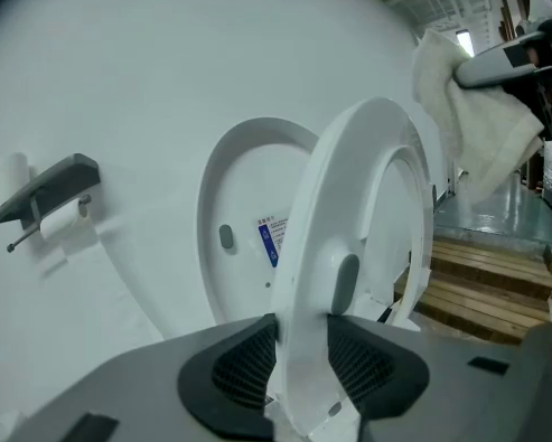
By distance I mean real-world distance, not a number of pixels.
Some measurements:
- What distance separates pixel (151, 273) from pixel (168, 134)?
- 33.1 cm
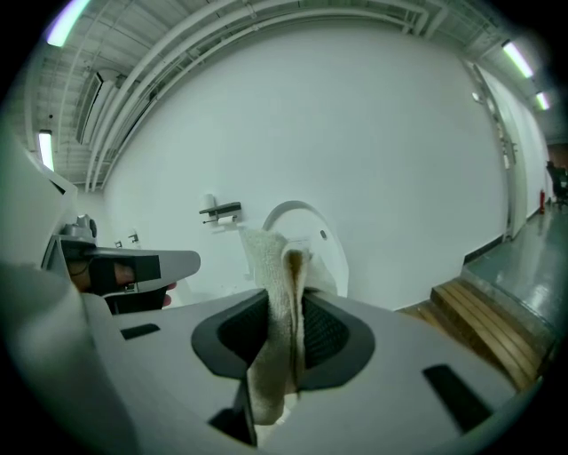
- What distance separates pixel (202, 128) from pixel (212, 297)?
- 145.8 cm
